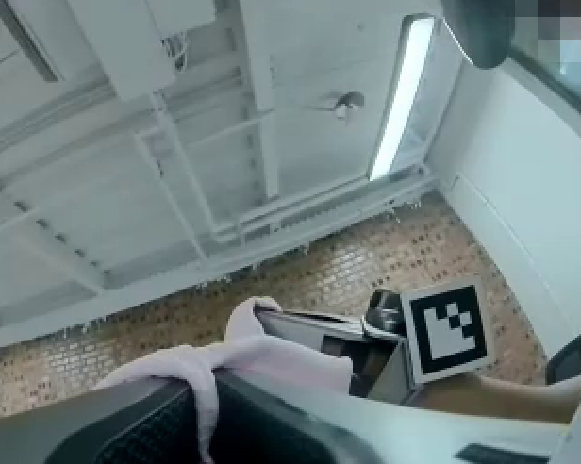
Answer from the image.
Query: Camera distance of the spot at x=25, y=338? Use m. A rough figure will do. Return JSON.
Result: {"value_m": 1.93}
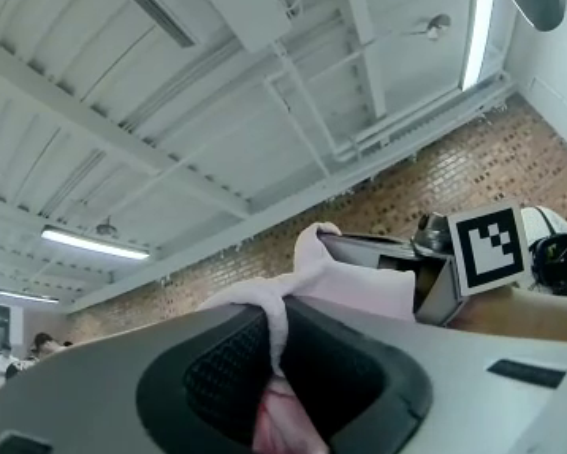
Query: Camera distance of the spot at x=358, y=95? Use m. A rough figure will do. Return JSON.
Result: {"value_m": 1.77}
